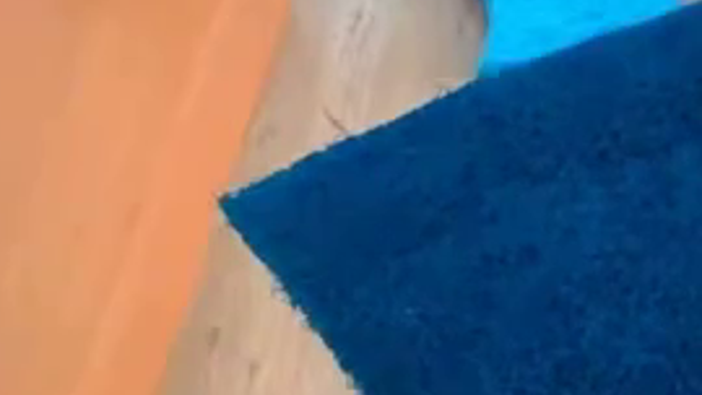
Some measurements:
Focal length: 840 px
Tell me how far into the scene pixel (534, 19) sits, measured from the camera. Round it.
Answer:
0.27m
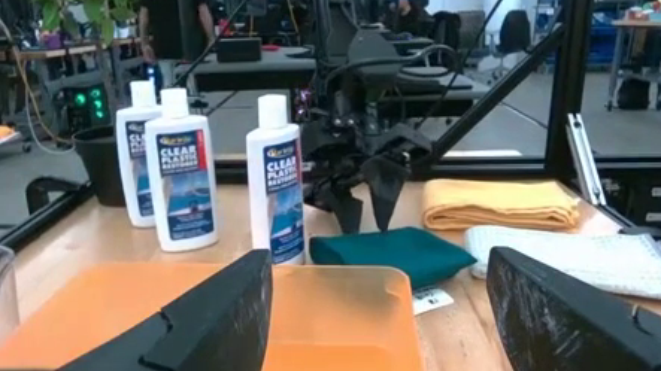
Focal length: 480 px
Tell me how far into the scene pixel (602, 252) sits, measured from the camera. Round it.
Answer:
0.49m
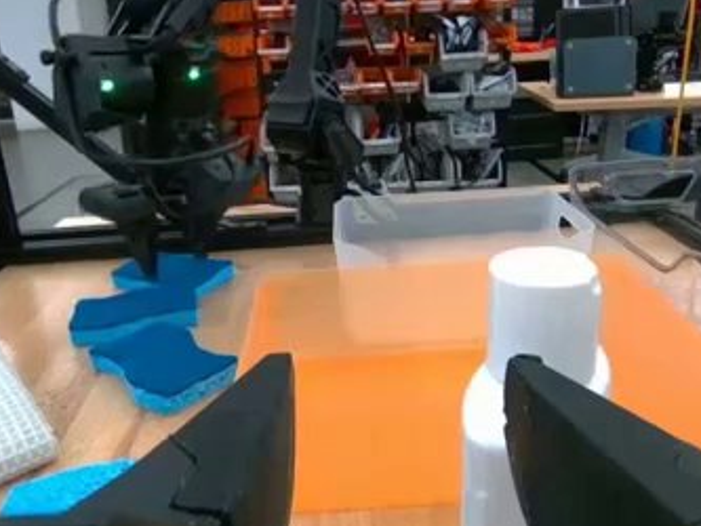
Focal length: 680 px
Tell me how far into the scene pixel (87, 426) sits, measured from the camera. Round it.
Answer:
0.43m
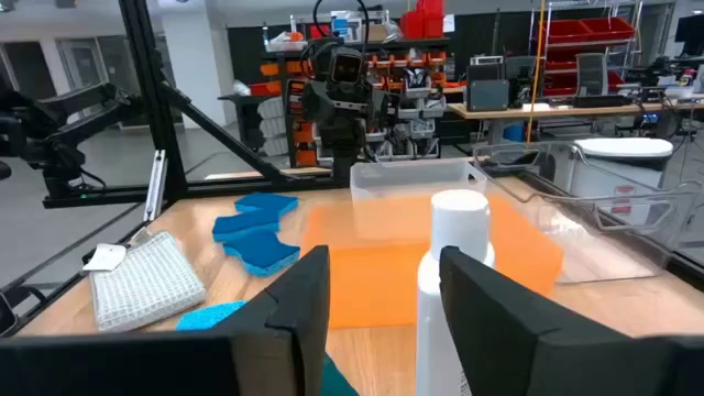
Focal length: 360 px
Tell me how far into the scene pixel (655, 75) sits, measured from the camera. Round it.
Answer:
3.05m
